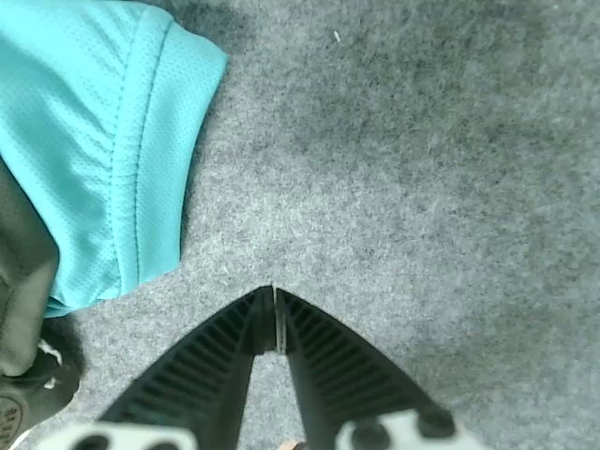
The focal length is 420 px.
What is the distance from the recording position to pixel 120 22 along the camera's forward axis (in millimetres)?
116

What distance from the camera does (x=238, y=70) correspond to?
0.507ft

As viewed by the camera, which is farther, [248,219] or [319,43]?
[248,219]

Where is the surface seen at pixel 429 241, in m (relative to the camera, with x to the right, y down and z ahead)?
(0.056, 0.007, 0.181)

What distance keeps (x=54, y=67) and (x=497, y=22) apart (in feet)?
0.470

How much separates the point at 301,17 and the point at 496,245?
4.77 inches

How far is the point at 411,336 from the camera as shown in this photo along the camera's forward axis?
0.198 m

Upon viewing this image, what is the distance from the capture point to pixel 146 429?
75 mm

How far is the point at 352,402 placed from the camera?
0.085 meters

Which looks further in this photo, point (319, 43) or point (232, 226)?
point (232, 226)

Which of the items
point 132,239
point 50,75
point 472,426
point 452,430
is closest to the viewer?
point 452,430

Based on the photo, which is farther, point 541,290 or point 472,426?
point 472,426

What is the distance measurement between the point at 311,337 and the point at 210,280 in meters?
0.091

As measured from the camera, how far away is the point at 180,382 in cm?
9.0

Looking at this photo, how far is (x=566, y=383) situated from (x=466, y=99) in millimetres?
153

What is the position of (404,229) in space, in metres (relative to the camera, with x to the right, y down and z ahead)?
(0.045, 0.001, 0.178)

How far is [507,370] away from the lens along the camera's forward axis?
0.207 meters

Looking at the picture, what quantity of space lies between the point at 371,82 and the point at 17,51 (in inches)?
4.38

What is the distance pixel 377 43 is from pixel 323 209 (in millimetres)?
65

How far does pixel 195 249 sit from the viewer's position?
181mm

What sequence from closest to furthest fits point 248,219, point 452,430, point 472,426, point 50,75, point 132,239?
point 452,430
point 50,75
point 132,239
point 248,219
point 472,426

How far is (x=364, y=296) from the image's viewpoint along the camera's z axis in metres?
0.190

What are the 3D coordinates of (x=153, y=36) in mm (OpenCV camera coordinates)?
(-40, -53, 119)
